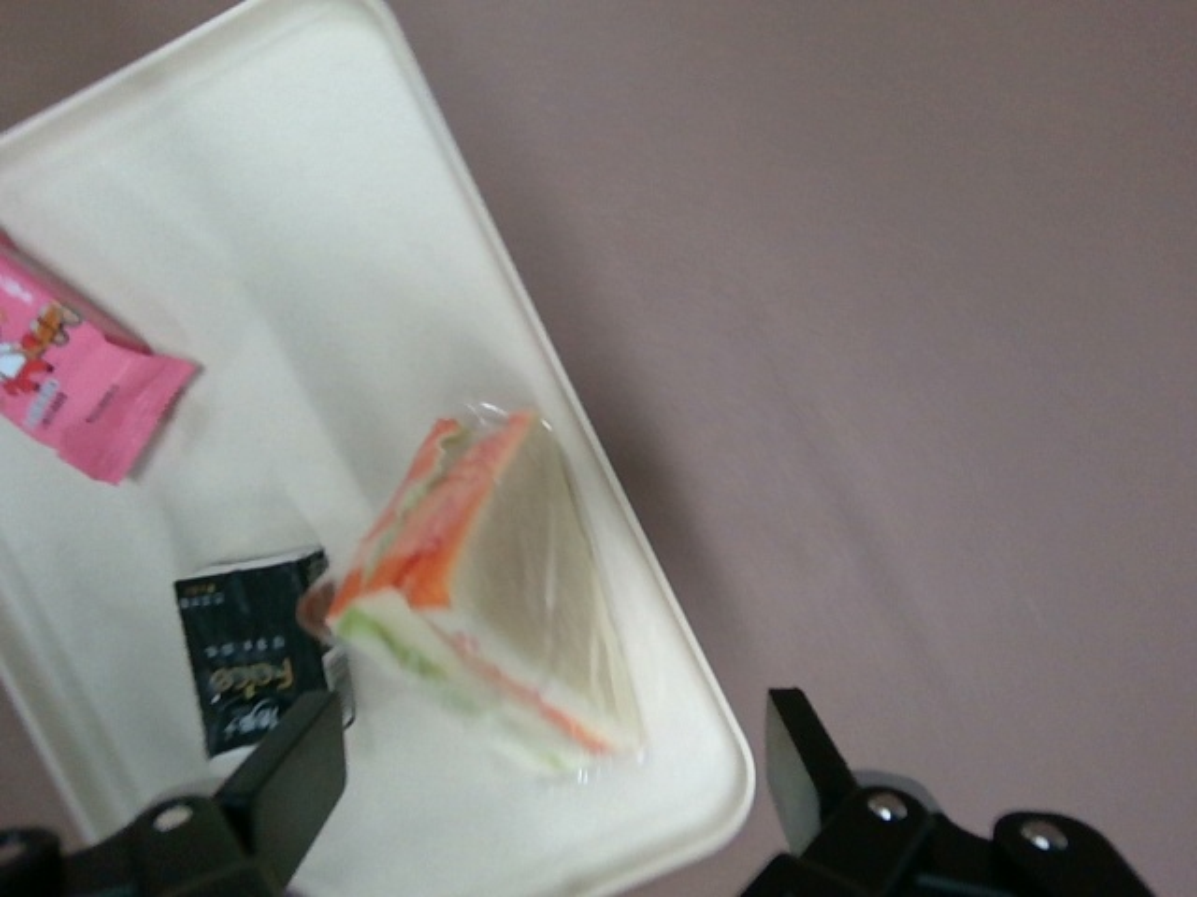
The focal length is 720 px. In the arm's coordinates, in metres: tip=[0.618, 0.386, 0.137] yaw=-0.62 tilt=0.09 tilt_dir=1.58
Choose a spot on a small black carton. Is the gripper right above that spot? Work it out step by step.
Small black carton: pixel (249, 647)
Spot straight below the gripper: (603, 561)
Gap right in the image ≈ -0.133 m
Gap up in the image ≈ -0.026 m
Image right, in the arm's axes = (cos(yaw), sin(yaw)) = (cos(-0.62), sin(-0.62)) = (0.814, -0.581)
Image up, in the arm's axes = (-sin(yaw), cos(yaw)) = (0.581, 0.814)
Move = gap right × image right + gap up × image up = -0.133 × (0.814, -0.581) + (-0.026) × (0.581, 0.814) = (-0.123, 0.056) m
New position = tip + move = (0.618, 0.386) + (-0.123, 0.056) = (0.495, 0.442) m
Distance to move = √((-0.123)² + 0.056²) = 0.135 m
Lined up (within 0.02 m)? 0.135 ≥ 0.02, so no
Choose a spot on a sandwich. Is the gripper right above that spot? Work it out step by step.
Sandwich: pixel (490, 595)
Spot straight below the gripper: (603, 561)
Gap right in the image ≈ -0.026 m
Gap up in the image ≈ 0.010 m (as if seen from straight overhead; perspective puts the point's pixel below the landing spot)
Image right, in the arm's axes = (cos(yaw), sin(yaw)) = (cos(-0.62), sin(-0.62)) = (0.814, -0.581)
Image up, in the arm's axes = (-sin(yaw), cos(yaw)) = (0.581, 0.814)
Move = gap right × image right + gap up × image up = -0.026 × (0.814, -0.581) + 0.010 × (0.581, 0.814) = (-0.015, 0.023) m
New position = tip + move = (0.618, 0.386) + (-0.015, 0.023) = (0.603, 0.409) m
Distance to move = √((-0.015)² + 0.023²) = 0.027 m
Lined up (within 0.02 m)? 0.027 ≥ 0.02, so no
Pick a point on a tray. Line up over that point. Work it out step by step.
Tray: pixel (242, 227)
Spot straight below the gripper: (603, 561)
Gap right in the image ≈ -0.145 m
Gap up in the image ≈ 0.139 m
Image right, in the arm's axes = (cos(yaw), sin(yaw)) = (cos(-0.62), sin(-0.62)) = (0.814, -0.581)
Image up, in the arm's axes = (-sin(yaw), cos(yaw)) = (0.581, 0.814)
Move = gap right × image right + gap up × image up = -0.145 × (0.814, -0.581) + 0.139 × (0.581, 0.814) = (-0.037, 0.197) m
New position = tip + move = (0.618, 0.386) + (-0.037, 0.197) = (0.581, 0.583) m
Distance to move = √((-0.037)² + 0.197²) = 0.200 m
Already lined up (within 0.02 m)? 0.200 ≥ 0.02, so no
